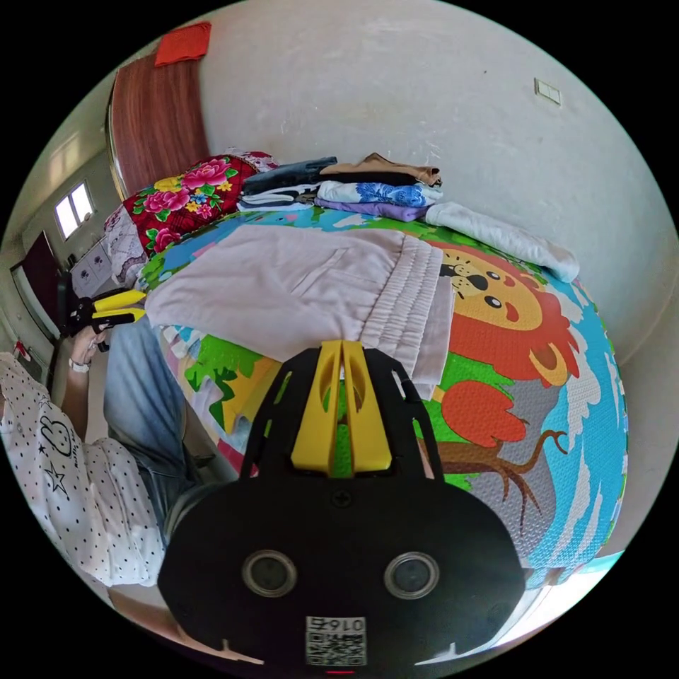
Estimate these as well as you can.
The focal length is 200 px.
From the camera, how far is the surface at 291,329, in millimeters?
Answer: About 234mm
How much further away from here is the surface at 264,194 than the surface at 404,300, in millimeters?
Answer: About 427mm
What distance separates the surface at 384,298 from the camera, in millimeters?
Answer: About 233mm
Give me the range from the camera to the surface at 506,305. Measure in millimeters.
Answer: About 273mm
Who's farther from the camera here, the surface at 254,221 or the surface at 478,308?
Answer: The surface at 254,221
